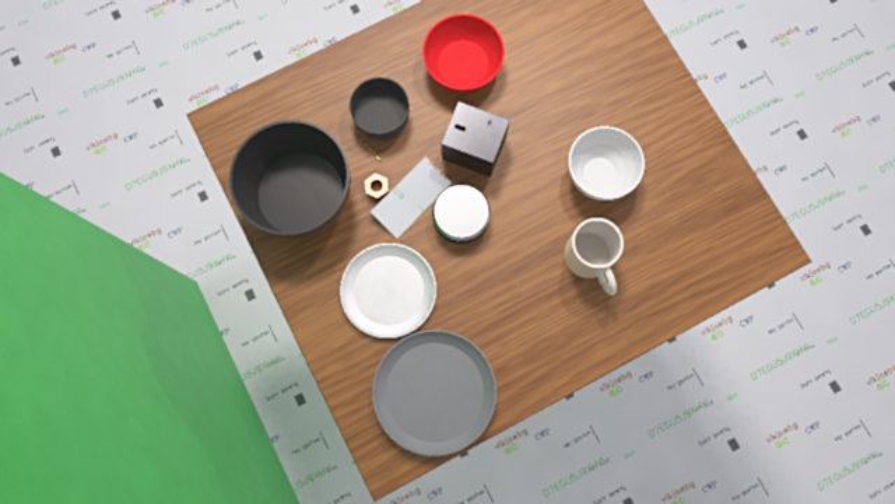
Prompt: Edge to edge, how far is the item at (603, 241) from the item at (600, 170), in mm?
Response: 37

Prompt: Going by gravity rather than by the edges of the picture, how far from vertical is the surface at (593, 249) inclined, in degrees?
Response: 90

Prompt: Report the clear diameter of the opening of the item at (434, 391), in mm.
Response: 169

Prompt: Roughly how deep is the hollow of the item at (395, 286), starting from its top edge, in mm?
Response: 8

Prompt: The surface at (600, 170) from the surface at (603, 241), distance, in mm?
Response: 111

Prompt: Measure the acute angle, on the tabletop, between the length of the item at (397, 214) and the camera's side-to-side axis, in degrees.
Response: 47

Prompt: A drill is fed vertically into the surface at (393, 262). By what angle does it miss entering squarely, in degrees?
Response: 2

